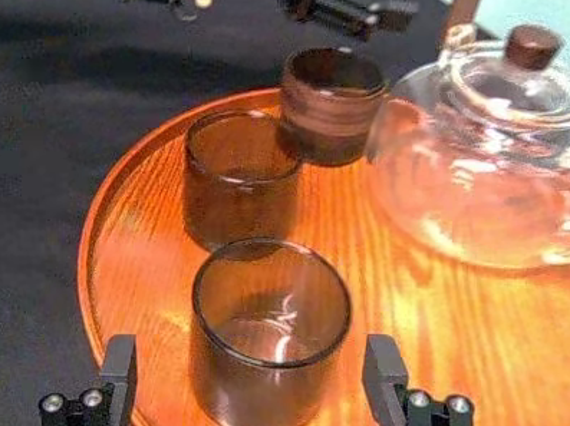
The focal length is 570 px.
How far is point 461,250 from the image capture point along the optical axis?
1.077 feet

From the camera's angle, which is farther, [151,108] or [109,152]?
[151,108]

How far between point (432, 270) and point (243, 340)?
12.3cm

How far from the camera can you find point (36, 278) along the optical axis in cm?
29.9

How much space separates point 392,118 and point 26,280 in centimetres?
22.9

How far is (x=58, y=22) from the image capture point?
522 millimetres

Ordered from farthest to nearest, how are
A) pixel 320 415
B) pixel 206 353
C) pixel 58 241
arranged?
pixel 58 241 → pixel 320 415 → pixel 206 353

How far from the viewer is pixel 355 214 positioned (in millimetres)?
366

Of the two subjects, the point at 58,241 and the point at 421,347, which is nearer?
the point at 421,347

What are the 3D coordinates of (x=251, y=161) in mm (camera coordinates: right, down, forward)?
(-21, -33, 355)

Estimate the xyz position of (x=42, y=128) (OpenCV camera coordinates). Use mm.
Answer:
(-178, -62, 396)

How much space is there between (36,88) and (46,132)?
65 millimetres

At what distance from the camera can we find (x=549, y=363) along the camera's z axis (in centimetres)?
30.1

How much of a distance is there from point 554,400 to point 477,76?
0.561ft

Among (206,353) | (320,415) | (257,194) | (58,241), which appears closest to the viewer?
(206,353)

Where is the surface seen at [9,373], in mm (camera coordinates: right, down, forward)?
(-129, 75, 257)

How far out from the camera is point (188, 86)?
0.463 meters

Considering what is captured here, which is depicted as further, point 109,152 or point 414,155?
point 109,152

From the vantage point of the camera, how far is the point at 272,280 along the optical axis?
0.274m

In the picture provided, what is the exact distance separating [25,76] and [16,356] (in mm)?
270

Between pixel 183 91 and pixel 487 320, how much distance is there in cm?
28.5

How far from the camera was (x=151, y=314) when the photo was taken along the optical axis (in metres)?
0.287

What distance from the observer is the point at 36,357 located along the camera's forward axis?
26.5 cm
